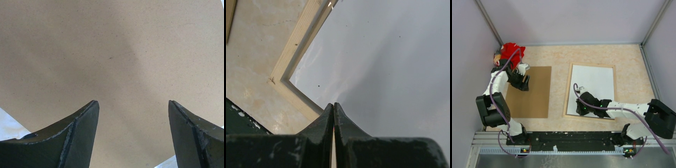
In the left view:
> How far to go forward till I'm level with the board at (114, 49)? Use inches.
3.3
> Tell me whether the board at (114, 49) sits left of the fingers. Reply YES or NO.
YES
